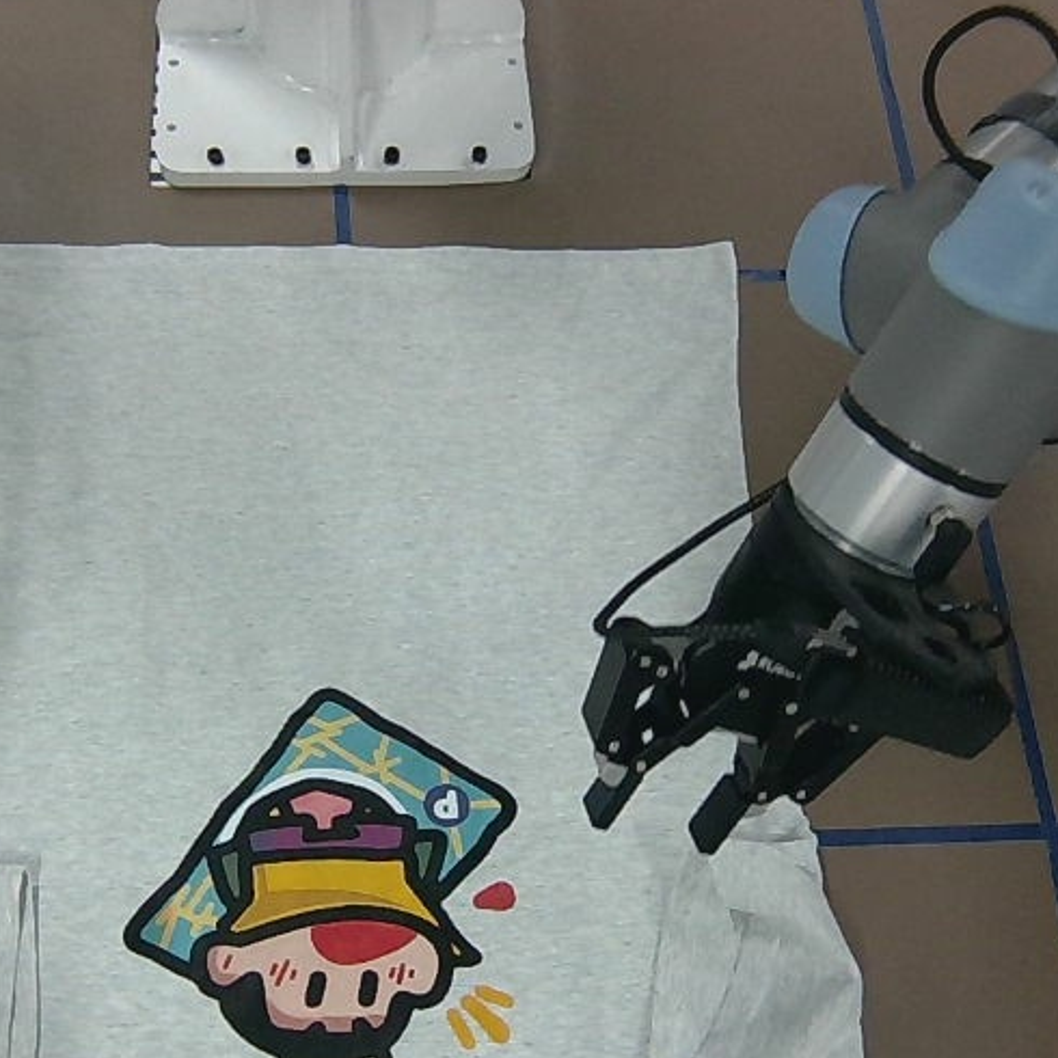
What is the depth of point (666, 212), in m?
1.036
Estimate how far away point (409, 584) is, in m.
0.904
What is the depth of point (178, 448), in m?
0.933
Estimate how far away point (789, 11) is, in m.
1.125
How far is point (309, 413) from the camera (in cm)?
95.3
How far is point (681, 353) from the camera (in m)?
0.979
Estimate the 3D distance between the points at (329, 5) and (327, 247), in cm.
15.1
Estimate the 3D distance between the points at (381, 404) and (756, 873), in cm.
38.0
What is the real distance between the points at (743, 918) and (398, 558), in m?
0.297
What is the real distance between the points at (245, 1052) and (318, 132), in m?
0.620
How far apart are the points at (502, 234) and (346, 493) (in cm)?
23.5
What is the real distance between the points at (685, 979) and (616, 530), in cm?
28.1
